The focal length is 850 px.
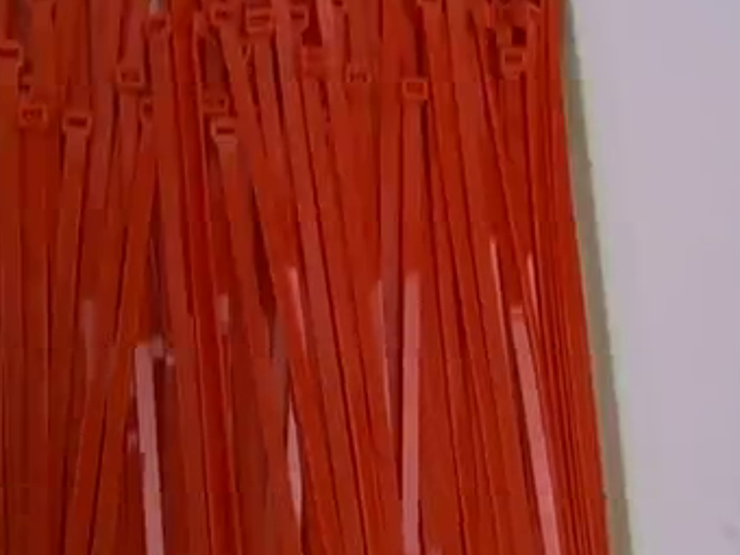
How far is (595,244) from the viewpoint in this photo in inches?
11.92

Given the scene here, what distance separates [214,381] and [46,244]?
66 mm

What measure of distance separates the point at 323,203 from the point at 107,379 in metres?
0.086

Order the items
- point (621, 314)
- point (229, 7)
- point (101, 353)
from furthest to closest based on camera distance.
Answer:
point (621, 314) → point (229, 7) → point (101, 353)

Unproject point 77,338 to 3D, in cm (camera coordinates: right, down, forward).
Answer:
(-8.9, 1.8, 25.4)

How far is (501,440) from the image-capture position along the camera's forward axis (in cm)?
28.0

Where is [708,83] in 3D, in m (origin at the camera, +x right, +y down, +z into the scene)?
(0.129, -0.074, 0.330)

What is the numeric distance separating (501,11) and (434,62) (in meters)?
0.036

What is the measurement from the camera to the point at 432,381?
0.921 ft

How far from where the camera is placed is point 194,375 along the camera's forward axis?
0.260 metres

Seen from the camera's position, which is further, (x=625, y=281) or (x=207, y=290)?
(x=625, y=281)

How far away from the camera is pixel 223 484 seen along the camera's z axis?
0.848 feet

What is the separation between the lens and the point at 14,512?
9.54 inches

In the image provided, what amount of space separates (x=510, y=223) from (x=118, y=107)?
0.133 metres

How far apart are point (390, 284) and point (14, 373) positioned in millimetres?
119

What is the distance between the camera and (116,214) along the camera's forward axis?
10.23 inches

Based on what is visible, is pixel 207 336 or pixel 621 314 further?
pixel 621 314

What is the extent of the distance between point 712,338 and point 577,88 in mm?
104

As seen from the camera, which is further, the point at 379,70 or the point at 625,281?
the point at 625,281

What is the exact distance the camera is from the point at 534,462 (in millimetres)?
283

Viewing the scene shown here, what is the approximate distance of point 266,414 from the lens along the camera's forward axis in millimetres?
261

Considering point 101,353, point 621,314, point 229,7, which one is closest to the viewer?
point 101,353

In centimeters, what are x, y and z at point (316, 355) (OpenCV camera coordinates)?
(-1.7, 2.5, 26.7)
